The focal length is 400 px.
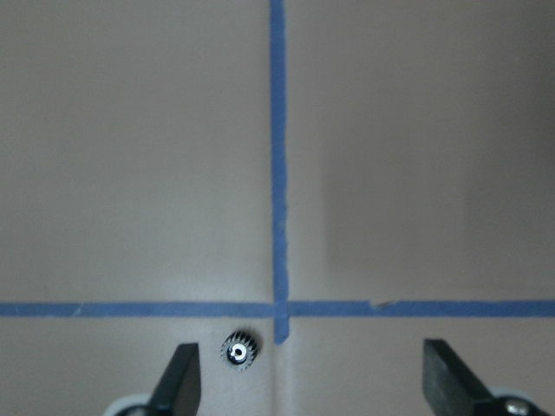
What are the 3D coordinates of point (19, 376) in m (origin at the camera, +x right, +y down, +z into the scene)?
(-0.204, 0.132, 0.314)

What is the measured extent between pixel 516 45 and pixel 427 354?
0.218 metres

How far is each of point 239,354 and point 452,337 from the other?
0.146 meters

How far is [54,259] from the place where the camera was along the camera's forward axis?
1.005 feet

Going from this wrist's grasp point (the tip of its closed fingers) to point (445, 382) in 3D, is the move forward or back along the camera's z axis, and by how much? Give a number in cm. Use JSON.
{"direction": "back", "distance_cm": 3.4}

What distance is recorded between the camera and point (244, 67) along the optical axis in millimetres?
281

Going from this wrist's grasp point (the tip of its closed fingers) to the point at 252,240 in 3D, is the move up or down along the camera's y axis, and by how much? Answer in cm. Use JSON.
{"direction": "up", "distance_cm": 3.5}

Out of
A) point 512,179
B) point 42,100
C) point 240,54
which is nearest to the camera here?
point 512,179

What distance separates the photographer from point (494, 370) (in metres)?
0.266

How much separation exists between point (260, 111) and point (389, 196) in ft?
0.347

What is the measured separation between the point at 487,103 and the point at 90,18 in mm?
285

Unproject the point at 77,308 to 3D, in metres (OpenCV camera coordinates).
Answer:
(-0.153, 0.076, 0.305)

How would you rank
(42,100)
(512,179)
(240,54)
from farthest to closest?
(42,100)
(240,54)
(512,179)

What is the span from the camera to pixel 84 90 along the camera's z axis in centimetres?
29.8

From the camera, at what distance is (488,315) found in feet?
0.869

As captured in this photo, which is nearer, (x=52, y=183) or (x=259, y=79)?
(x=259, y=79)

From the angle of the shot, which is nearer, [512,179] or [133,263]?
[512,179]

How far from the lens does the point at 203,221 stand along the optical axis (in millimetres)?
289

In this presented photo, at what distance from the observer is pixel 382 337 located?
0.275 m

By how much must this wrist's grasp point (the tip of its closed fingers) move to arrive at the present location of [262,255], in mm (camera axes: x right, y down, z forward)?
(-24, -24, 124)

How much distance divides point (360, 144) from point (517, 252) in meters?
0.123

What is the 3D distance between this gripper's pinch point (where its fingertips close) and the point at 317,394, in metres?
0.143

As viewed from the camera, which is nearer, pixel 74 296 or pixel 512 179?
pixel 512 179

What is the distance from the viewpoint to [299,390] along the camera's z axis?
0.931ft

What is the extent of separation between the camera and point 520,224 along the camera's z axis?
260 millimetres

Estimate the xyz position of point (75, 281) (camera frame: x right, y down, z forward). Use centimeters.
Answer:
(-15.4, 5.5, 30.5)

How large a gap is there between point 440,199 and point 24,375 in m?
0.338
